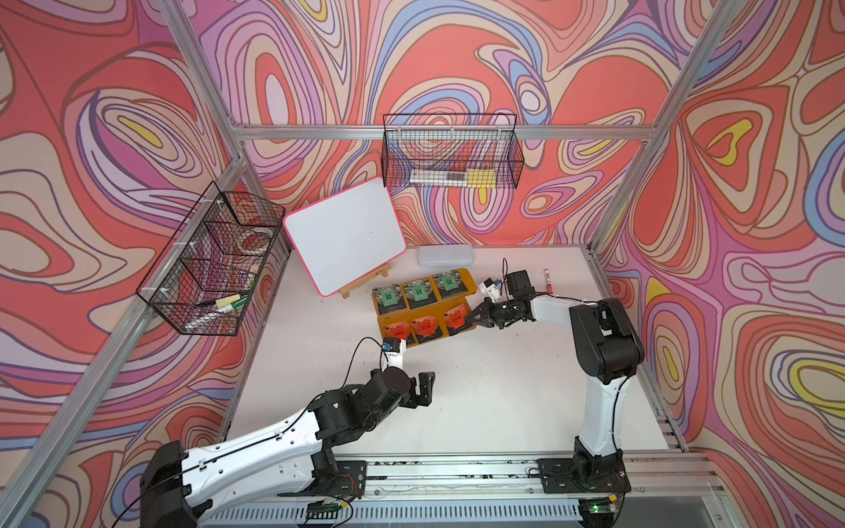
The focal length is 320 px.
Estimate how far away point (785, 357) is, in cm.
60.0
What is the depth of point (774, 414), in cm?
62.1
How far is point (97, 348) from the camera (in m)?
0.55
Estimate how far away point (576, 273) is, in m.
1.15
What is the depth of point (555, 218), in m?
1.17
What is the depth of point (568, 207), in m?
1.14
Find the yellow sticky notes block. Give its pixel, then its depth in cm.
(474, 176), 93.0 cm
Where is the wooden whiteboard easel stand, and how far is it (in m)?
(345, 292), 1.042 m
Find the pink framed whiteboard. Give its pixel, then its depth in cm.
(330, 234), 91.4 cm
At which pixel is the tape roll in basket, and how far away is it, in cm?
(258, 240), 88.6 cm
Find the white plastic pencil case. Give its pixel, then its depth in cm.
(435, 255), 120.7 cm
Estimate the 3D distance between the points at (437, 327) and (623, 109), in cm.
80.8
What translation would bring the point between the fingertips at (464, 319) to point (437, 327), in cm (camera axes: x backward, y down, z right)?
-1.6, 2.6, -8.2
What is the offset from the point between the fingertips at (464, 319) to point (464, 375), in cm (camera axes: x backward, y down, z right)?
6.8, 15.0, -1.1
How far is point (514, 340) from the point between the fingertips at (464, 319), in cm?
16.6
